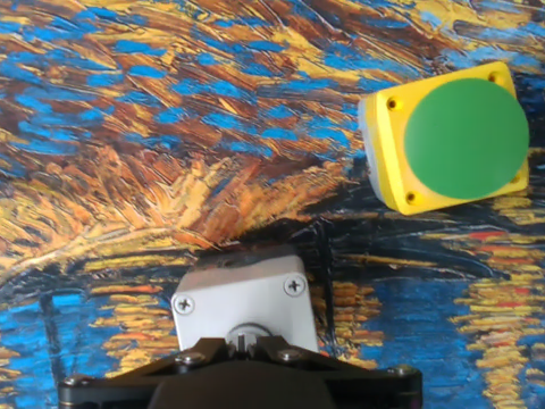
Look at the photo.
Say how far the surface at x=409, y=92 is from the surface at x=235, y=63.
The distance separating the surface at x=409, y=92 and the surface at x=235, y=63 is roughly 120 mm.
Say how far the surface at x=307, y=231 is from the surface at x=363, y=343.
The distance separating the surface at x=307, y=231 and the surface at x=363, y=343 is roughly 89 mm.
Say how far the surface at x=489, y=259 is from the surface at x=481, y=94.
The distance separating the surface at x=489, y=259 and the surface at x=481, y=94 is roughly 138 mm.
distance camera the surface at x=235, y=63
The distance between the camera and the surface at x=235, y=63 comes out to 339 mm.
Tell me which of the surface at x=489, y=259 and the surface at x=409, y=92 sits nearer to the lens.
Looking at the surface at x=489, y=259 and the surface at x=409, y=92, what sits nearer the lens is the surface at x=409, y=92.
